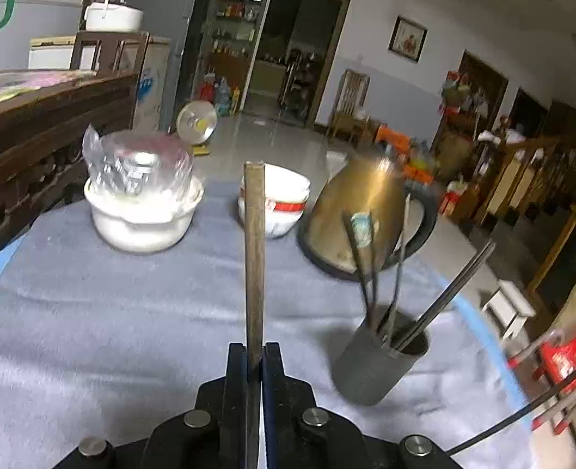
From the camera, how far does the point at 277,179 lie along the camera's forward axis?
52.0cm

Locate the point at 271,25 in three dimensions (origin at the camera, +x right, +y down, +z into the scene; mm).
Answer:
(-144, -2968, 4083)

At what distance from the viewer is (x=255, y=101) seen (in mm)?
4617

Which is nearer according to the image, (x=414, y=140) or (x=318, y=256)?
(x=318, y=256)

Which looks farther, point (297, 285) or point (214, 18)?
point (214, 18)

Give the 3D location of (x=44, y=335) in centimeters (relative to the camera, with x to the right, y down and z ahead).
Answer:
(-25.9, 10.4, 27.7)

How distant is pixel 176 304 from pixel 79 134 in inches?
19.18

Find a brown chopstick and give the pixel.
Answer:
(253, 252)

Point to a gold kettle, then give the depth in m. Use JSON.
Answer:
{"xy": [363, 220], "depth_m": 0.464}

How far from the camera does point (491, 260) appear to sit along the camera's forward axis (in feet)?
8.11

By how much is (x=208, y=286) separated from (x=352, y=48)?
453.4cm

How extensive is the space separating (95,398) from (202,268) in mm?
246

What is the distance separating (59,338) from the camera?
0.924ft

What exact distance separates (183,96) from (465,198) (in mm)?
2901

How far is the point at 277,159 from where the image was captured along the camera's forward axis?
118.17 inches

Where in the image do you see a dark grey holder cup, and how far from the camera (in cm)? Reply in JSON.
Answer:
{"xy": [380, 367], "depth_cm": 29.7}

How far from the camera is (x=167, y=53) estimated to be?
2.18 meters

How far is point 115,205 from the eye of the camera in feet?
1.19

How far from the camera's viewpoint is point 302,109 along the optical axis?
15.375 feet

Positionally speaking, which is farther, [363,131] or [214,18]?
[363,131]
